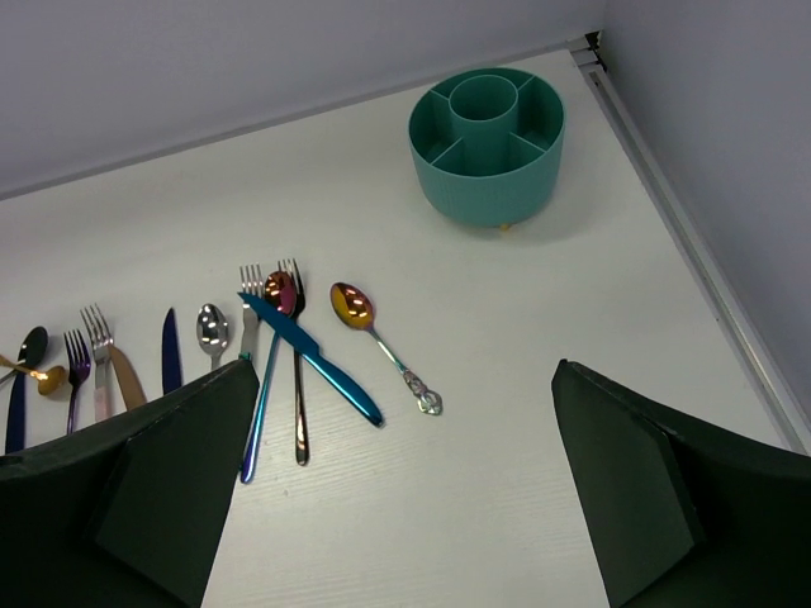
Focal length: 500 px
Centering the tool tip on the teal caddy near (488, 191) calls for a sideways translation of 78 millimetres to the right.
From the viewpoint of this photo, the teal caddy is 461 millimetres away.
